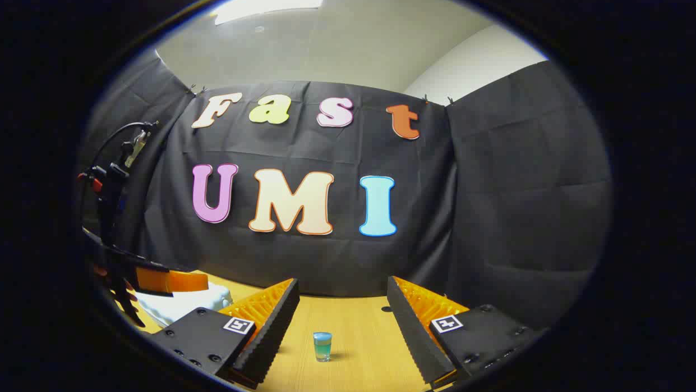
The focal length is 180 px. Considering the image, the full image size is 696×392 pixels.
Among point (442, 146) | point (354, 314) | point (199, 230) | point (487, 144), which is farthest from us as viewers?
point (442, 146)

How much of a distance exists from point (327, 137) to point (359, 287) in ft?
2.872

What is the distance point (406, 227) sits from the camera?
33.18 inches

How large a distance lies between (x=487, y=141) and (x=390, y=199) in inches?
29.95

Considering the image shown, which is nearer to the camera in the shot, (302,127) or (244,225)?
(244,225)

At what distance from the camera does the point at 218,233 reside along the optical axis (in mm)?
695

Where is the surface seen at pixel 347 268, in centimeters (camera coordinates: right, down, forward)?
(-0.1, 37.4, 75.7)

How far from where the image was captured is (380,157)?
0.936 metres

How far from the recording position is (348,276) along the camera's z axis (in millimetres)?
752

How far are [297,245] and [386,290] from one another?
504 millimetres

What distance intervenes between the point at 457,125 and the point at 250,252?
159.7cm

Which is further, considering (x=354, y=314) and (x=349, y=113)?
(x=349, y=113)

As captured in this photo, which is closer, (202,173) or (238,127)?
(202,173)

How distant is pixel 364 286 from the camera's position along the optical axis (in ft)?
2.475

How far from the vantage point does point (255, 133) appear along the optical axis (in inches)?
32.51

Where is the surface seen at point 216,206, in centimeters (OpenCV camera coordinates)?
(-63.2, 5.3, 69.6)

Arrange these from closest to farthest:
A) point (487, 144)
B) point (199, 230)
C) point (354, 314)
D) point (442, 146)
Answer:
point (354, 314), point (199, 230), point (487, 144), point (442, 146)

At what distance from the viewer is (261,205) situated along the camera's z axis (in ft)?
2.463

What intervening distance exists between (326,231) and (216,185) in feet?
2.004

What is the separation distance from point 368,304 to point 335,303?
15.3 cm

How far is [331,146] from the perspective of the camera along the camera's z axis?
89.9 cm

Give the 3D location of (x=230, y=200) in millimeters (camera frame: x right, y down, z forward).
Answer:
(-551, 20, 717)

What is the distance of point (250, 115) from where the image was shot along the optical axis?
2.782 ft
